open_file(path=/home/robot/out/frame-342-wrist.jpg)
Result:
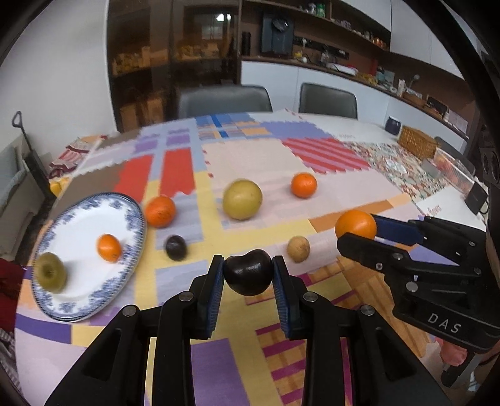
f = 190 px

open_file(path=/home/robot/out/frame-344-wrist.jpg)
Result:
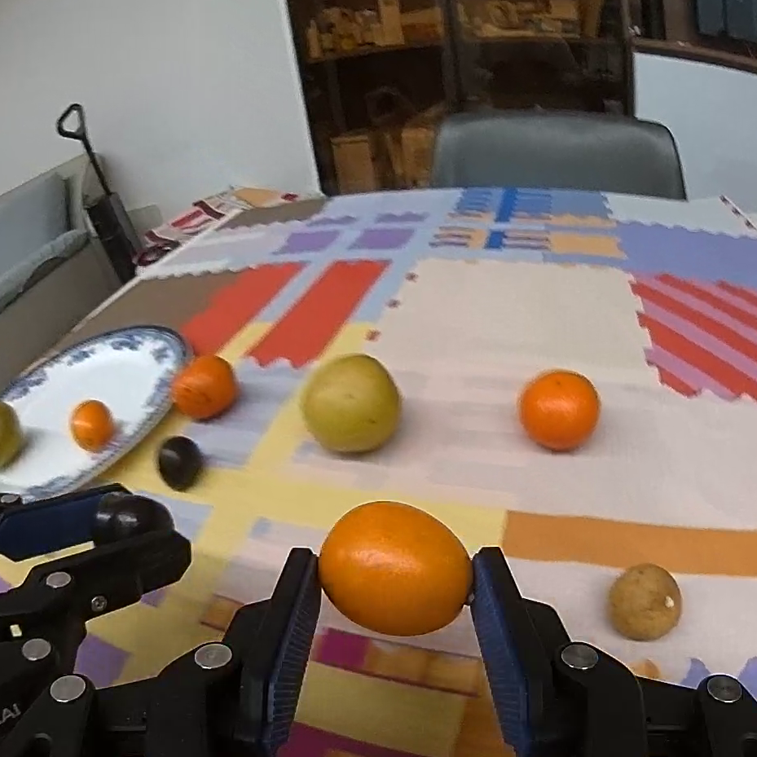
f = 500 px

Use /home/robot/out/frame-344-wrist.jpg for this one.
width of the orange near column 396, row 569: 3.6 cm
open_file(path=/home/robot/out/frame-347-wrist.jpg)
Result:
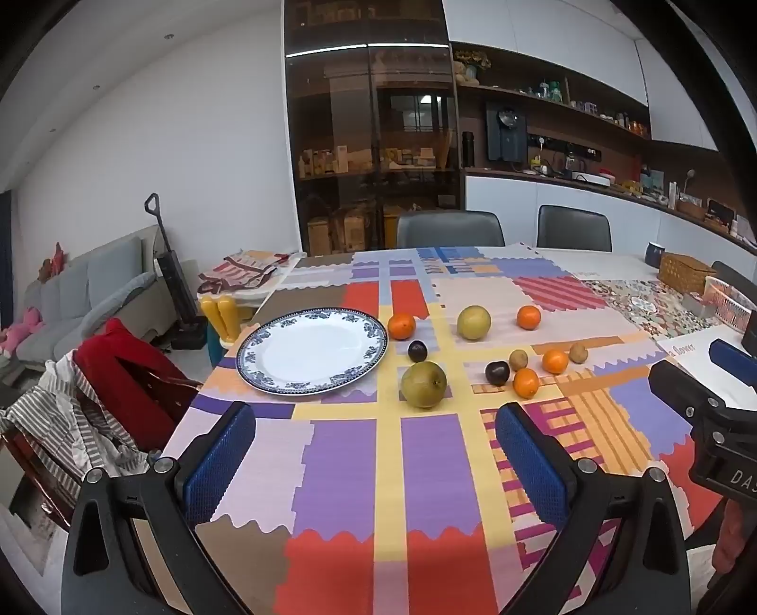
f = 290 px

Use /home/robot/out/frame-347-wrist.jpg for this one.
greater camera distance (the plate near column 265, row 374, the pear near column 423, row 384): the plate
